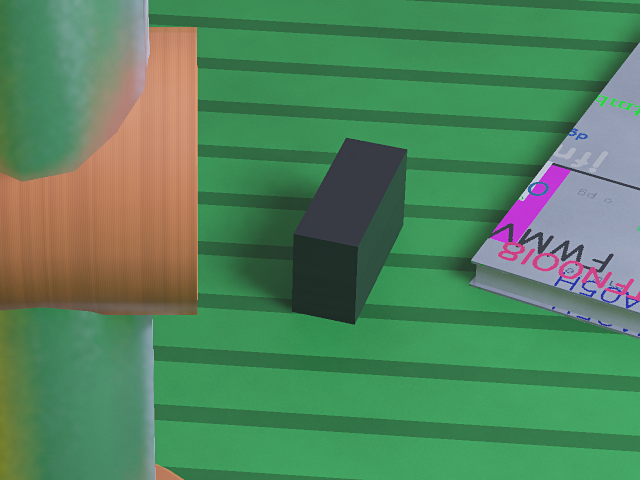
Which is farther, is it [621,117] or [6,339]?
[621,117]

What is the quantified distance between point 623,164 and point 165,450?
22.5 cm

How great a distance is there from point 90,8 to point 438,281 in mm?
335

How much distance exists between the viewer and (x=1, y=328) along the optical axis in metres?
0.679

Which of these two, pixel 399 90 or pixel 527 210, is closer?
pixel 527 210

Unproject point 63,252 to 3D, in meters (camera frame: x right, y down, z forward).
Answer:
(-0.064, 0.003, 0.652)

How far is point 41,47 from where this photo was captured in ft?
2.021

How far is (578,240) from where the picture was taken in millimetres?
931

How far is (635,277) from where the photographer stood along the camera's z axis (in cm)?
91.4

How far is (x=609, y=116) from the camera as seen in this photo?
0.997 m

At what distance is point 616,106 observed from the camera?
1003 mm

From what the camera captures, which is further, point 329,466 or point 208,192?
point 208,192

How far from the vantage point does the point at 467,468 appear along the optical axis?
84.6 cm

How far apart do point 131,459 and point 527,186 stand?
0.988 feet

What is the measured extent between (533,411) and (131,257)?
0.253m

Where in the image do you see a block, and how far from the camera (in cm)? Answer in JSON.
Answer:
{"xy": [348, 231], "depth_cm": 89.4}

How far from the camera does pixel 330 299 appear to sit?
903mm

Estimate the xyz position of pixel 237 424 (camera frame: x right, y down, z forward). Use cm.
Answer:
(-2.7, 6.1, 86.1)
